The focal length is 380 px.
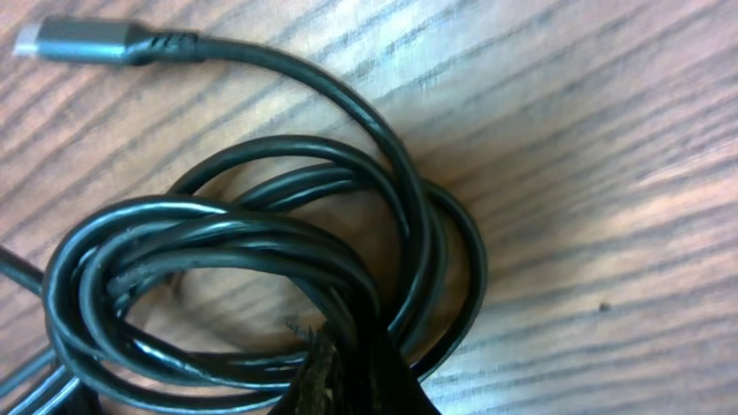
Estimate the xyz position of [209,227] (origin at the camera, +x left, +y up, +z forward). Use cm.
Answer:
(3.7, -0.5, 8.7)

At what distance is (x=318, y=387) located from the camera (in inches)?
2.41

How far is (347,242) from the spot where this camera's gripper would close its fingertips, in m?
0.026

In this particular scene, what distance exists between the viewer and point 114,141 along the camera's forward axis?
0.109 m

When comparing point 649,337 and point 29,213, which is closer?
point 649,337

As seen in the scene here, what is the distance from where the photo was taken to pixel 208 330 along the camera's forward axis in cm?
11.4

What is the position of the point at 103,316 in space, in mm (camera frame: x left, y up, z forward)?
(66, -28, 93)

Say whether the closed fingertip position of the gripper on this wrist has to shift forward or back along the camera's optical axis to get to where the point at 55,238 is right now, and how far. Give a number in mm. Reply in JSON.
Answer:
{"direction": "forward", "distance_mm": 22}

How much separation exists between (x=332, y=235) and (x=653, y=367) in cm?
9.0

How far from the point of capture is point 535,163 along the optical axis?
0.304 ft

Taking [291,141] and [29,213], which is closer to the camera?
[291,141]

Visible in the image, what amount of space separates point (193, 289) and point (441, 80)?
3.66 inches

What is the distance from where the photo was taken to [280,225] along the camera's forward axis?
0.294 ft

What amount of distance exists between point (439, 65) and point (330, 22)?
30 mm

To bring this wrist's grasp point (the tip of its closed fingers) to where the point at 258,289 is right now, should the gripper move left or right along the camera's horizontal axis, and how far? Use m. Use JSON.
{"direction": "left", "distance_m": 0.031}

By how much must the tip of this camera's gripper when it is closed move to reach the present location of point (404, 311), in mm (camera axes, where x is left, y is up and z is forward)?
(-10, 8, 0)

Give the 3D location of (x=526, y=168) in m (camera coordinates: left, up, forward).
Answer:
(-0.040, 0.009, 0.093)

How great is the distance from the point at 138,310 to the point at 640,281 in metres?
0.143

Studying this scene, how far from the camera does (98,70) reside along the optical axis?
0.348ft

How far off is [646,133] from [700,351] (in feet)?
0.188

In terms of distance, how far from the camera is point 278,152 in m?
0.097

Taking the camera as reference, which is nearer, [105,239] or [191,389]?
[105,239]

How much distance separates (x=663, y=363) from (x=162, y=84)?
0.154 m

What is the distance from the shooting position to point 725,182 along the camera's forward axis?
0.286 ft

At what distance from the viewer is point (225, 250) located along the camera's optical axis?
87 millimetres
